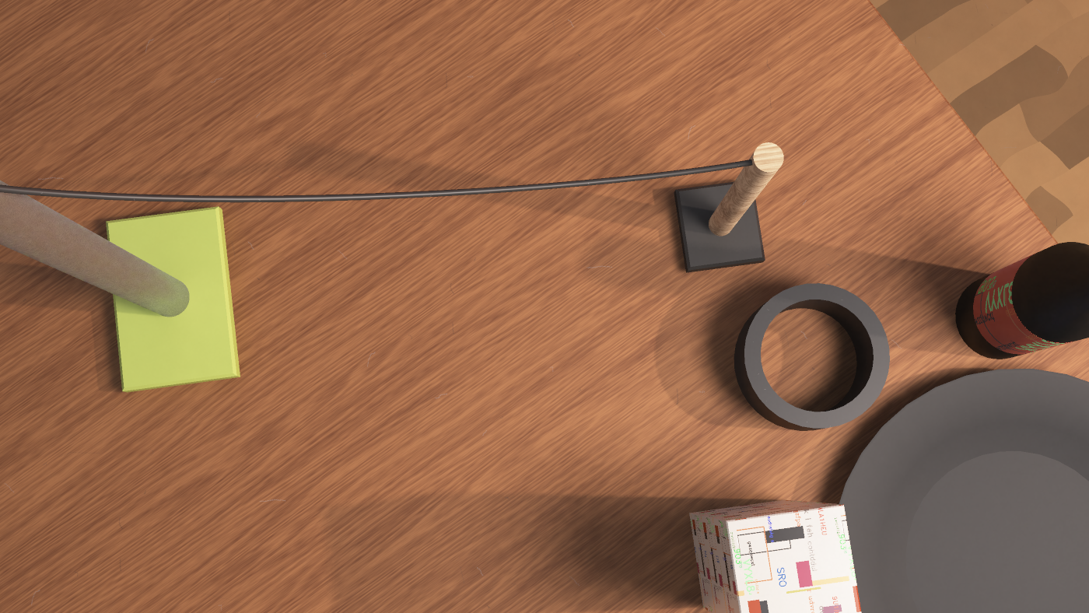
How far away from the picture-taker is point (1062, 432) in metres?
0.941

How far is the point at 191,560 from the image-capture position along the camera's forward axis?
36.93 inches

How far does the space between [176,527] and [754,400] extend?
410 mm

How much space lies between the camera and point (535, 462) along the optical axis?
0.948m

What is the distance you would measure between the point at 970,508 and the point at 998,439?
0.052 metres

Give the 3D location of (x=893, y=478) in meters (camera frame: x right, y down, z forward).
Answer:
(0.240, 0.119, 0.933)

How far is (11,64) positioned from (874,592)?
718 mm

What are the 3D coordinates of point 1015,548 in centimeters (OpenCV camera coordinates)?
(32.6, 16.7, 93.6)

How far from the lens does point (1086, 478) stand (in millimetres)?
942

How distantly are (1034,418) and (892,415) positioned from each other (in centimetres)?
9.6

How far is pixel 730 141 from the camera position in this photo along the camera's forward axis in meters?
0.978

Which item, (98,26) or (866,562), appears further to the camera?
(98,26)

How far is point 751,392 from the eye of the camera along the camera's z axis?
3.017 feet

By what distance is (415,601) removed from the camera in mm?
935

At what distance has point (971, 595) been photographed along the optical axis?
3.058ft

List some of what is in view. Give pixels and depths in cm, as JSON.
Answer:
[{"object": "box", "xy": [775, 558], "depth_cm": 75.8}]
